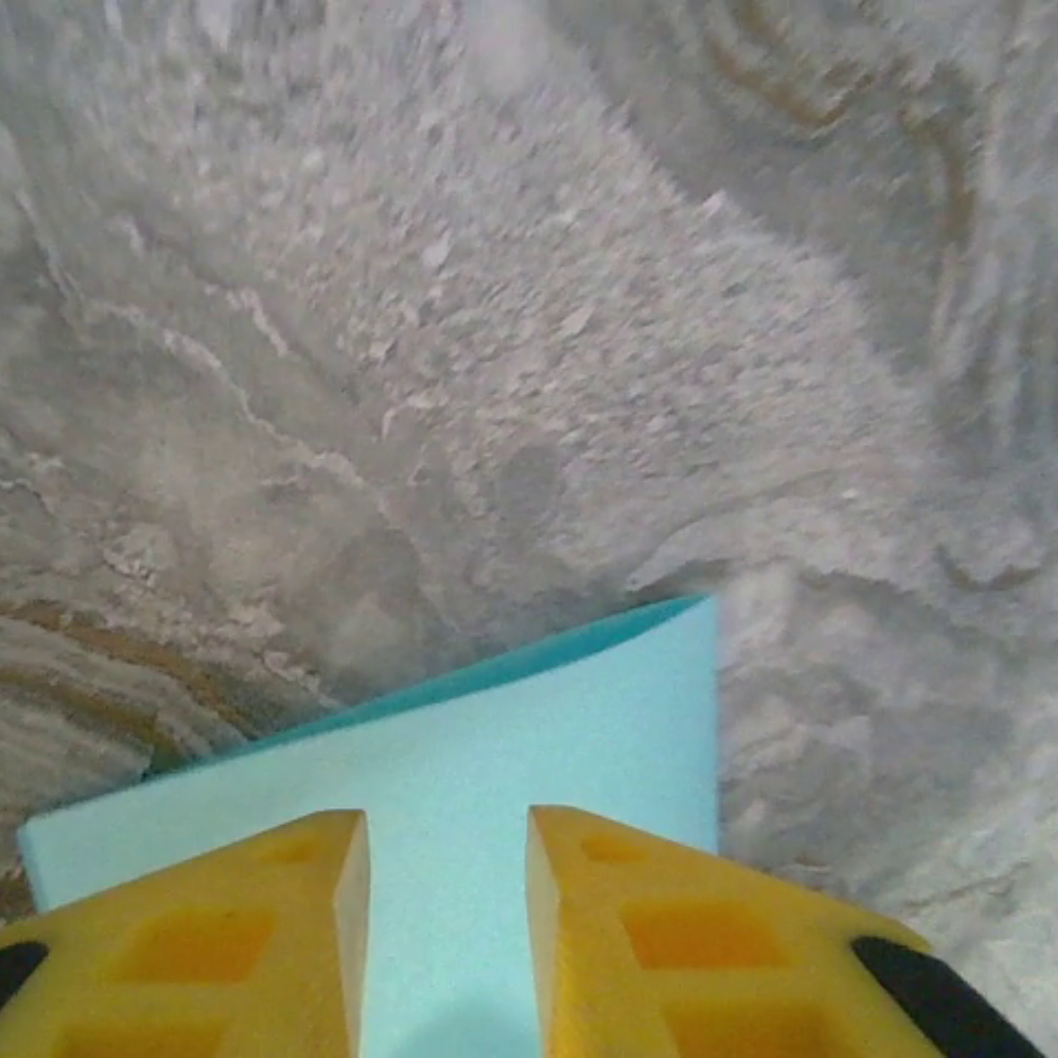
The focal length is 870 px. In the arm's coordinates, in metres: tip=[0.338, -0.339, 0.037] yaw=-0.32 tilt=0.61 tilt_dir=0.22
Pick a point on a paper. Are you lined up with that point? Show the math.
Paper: at (490, 763)
Where the gripper would land if it went straight down: (364, 786)
Error right in the image ≈ 0.019 m
Error up in the image ≈ -0.001 m
Image right, in the arm's axes = (cos(yaw), sin(yaw)) = (cos(-0.32), sin(-0.32)) = (0.949, -0.315)
Image up, in the arm's axes = (-sin(yaw), cos(yaw)) = (0.315, 0.949)
Move = error right * image right + error up * image up = 0.019 * (0.949, -0.315) + (-0.001) * (0.315, 0.949) = (0.018, -0.007) m
Goal = tip + move = (0.338, -0.339) + (0.018, -0.007) = (0.356, -0.346) m
Length of the move = sqrt(0.018^2 + (-0.007)^2) = 0.019 m
Lined up (within 0.02 m)? 0.019 < 0.02, so yes
